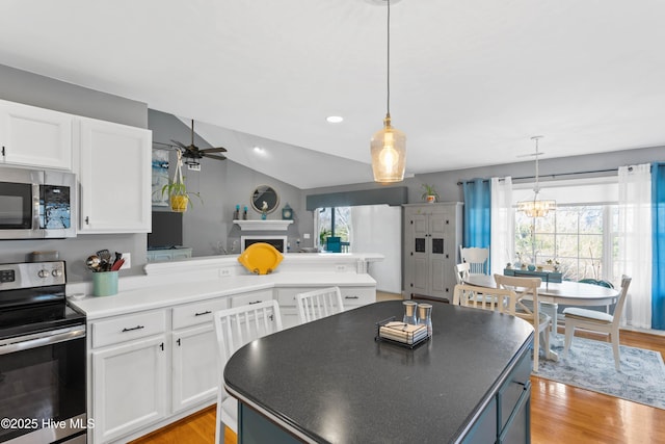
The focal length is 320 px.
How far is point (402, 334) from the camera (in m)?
1.430
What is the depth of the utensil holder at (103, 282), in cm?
226.0
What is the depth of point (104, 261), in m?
2.316
